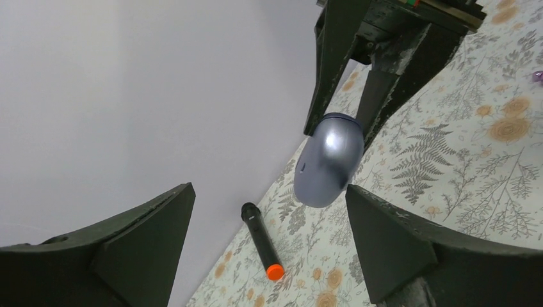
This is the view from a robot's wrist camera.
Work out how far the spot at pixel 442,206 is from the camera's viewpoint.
15 inches.
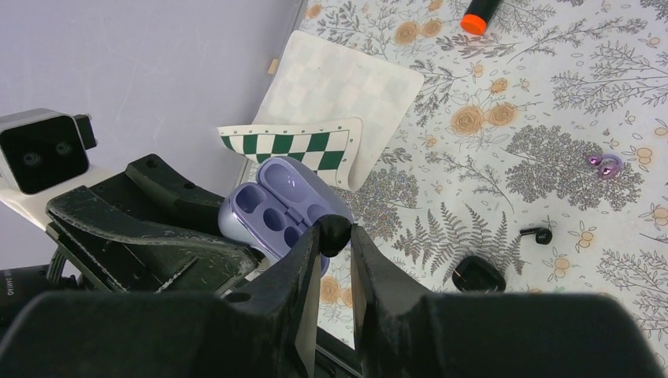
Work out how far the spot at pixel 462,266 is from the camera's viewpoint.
15 inches.
